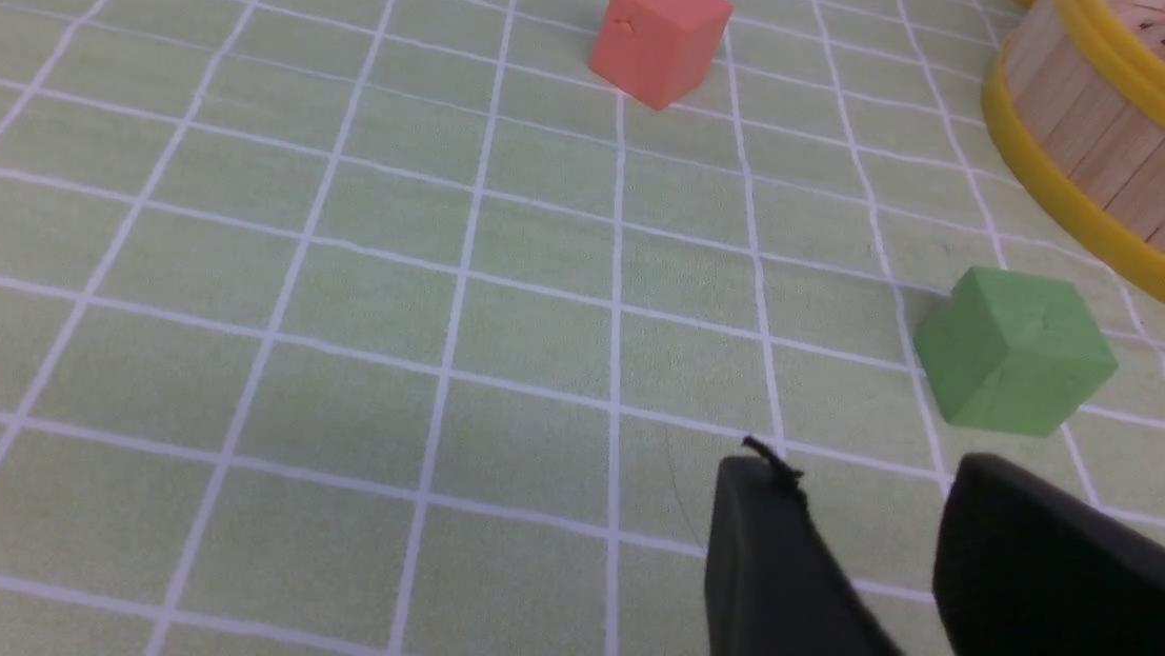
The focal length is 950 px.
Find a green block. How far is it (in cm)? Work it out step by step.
Position in the image: (1012, 349)
Edges: (944, 417), (1075, 288)
Apparent size = sqrt((1075 - 944)^2 + (417 - 288)^2) = 184 px
Actual size: about 5.7 cm
Depth = focal length * actual size / apparent size = 950 * 5.7 / 184 = 29.4 cm
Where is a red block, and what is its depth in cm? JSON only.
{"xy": [666, 17], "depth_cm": 35.5}
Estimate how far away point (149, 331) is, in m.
0.26
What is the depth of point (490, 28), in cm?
38.9
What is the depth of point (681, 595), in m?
0.24
